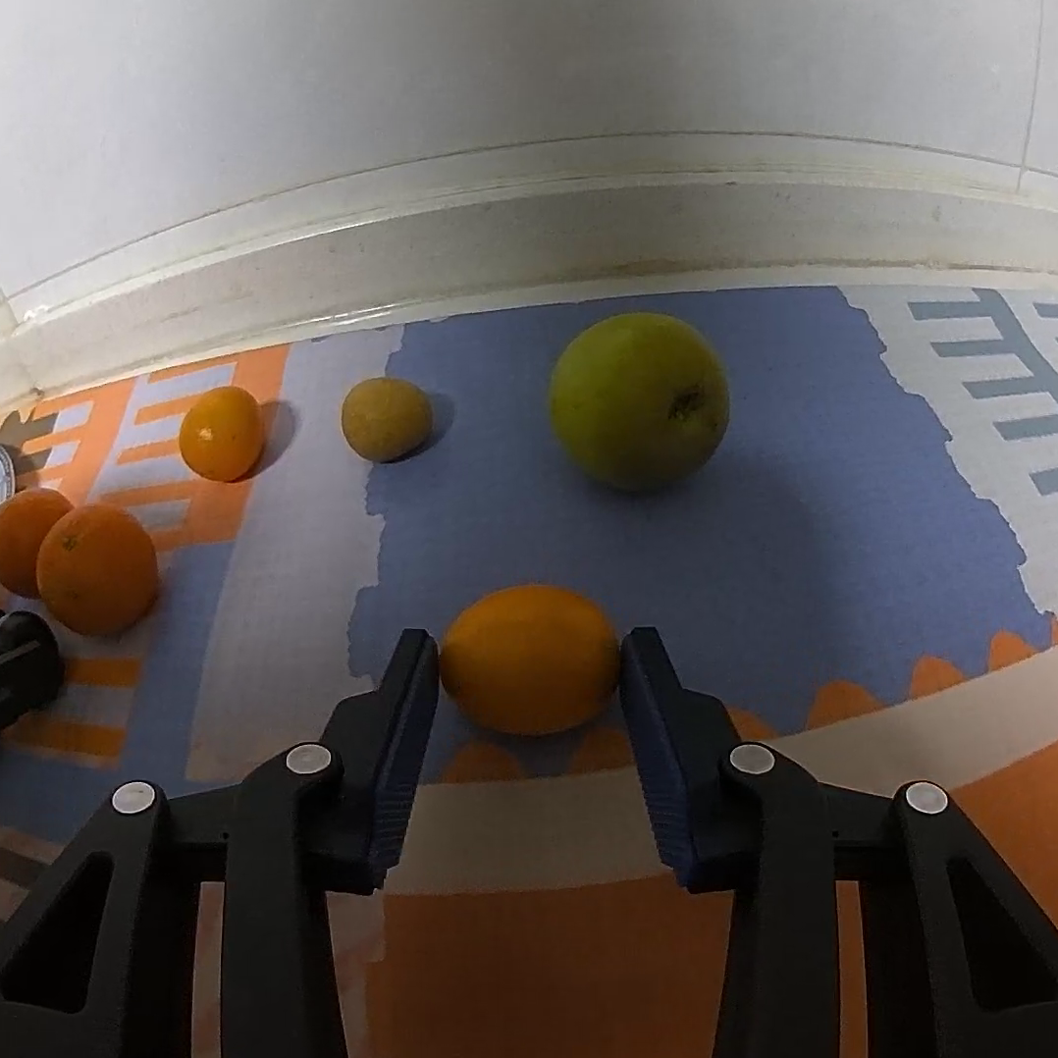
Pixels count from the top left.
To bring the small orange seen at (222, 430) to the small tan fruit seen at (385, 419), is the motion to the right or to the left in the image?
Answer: Right.
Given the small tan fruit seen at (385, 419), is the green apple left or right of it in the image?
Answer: Right.
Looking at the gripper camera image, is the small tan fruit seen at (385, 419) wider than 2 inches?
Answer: No.
